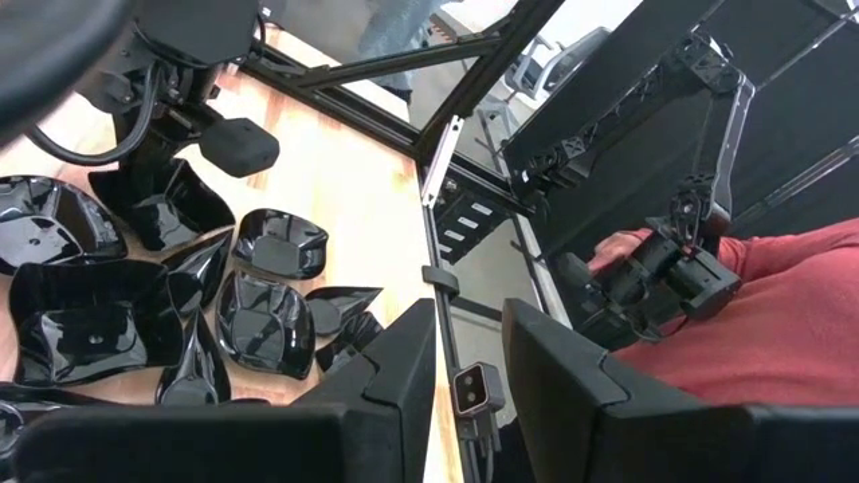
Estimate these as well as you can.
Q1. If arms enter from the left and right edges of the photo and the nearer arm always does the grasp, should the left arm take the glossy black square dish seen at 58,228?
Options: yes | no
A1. yes

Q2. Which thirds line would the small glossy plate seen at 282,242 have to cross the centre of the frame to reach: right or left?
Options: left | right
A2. right

